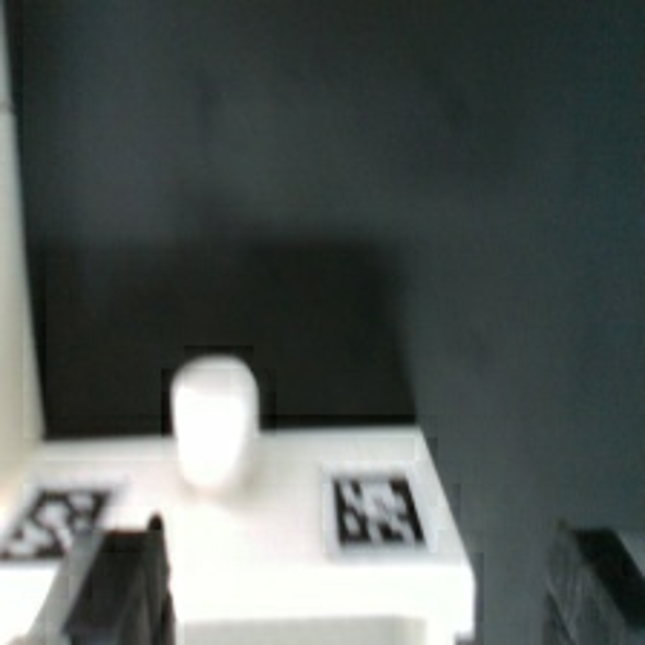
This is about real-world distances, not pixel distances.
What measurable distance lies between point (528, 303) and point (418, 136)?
4.3cm

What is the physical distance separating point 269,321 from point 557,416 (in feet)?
0.289

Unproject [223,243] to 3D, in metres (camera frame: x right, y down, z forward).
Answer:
(-0.029, -0.012, 0.127)

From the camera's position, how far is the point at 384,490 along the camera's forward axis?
0.113m

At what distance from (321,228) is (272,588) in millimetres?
57

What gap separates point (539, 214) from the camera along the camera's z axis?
5.07 inches

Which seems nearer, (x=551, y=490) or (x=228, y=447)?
(x=228, y=447)

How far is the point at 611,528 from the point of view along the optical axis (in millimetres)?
145

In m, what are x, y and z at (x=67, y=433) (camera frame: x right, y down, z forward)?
(-0.076, 0.019, 0.133)

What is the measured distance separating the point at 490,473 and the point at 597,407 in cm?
3.4

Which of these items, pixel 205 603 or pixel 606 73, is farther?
pixel 606 73

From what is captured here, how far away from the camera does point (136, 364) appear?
13.1 cm

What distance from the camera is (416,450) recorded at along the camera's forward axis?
12.7 centimetres

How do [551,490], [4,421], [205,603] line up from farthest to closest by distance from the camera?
1. [551,490]
2. [4,421]
3. [205,603]

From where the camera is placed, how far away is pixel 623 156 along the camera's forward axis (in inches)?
5.01

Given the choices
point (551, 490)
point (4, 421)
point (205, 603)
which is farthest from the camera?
point (551, 490)

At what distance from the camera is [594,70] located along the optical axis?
0.123 meters

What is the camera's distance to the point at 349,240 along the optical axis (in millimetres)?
128

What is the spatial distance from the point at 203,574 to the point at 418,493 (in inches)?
2.04

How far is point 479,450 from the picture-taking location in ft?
0.456

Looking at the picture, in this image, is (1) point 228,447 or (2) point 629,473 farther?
(2) point 629,473

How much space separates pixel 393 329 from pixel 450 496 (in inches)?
1.42

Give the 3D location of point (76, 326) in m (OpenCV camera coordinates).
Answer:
(-0.071, 0.001, 0.129)
